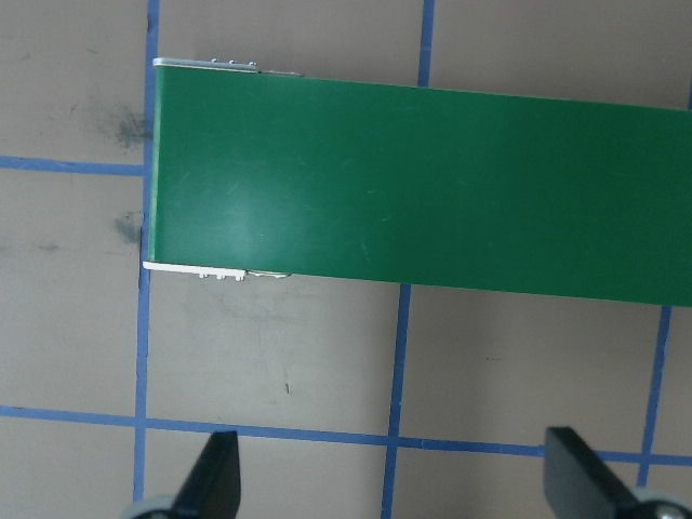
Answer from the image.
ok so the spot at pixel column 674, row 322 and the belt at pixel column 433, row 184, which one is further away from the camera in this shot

the spot at pixel column 674, row 322

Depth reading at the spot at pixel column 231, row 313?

Estimated at 46.4 centimeters.

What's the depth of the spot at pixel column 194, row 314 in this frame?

Estimated at 46.5 centimeters.

